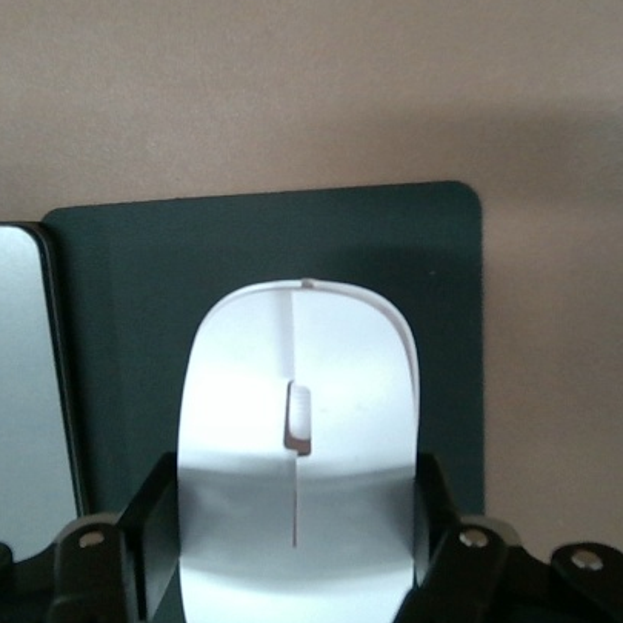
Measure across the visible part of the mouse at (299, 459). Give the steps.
True size ≈ 5.7 cm
Edge pixels: (177, 459), (414, 459)
Size in pixels = 414 - 177 = 237 px
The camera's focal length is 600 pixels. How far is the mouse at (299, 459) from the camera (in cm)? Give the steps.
Distance from the camera = focal length * true size / size in pixels = 600 * 5.7 / 237 = 14.4 cm
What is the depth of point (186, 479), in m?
0.143
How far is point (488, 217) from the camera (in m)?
0.212
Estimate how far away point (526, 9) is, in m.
0.196
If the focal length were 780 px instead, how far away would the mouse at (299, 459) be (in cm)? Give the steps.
Distance from the camera = focal length * true size / size in pixels = 780 * 5.7 / 237 = 18.8 cm
